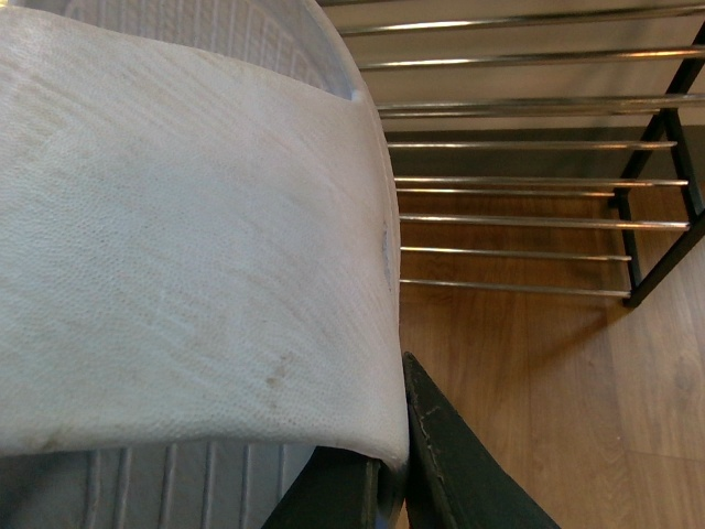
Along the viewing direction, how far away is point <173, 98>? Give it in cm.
7 centimeters
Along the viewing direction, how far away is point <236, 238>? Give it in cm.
7 centimeters
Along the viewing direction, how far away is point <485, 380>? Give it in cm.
55 centimeters
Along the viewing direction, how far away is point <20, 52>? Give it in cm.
7 centimeters
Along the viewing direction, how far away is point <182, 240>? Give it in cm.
6 centimeters
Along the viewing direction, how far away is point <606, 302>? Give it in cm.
56 centimeters
